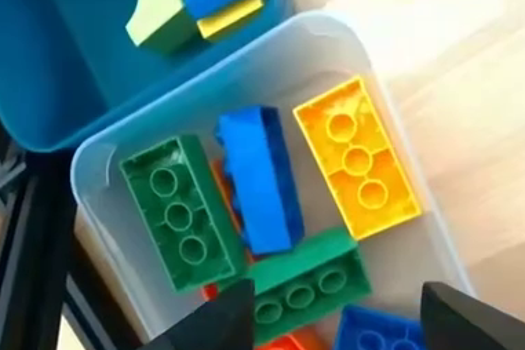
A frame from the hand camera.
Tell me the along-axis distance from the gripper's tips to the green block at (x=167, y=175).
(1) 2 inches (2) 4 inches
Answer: 2
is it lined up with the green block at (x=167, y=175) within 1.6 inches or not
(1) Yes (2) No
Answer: 2
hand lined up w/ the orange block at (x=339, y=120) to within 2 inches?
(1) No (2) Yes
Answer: 2
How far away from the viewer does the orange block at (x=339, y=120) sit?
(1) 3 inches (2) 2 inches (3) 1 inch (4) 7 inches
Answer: 4
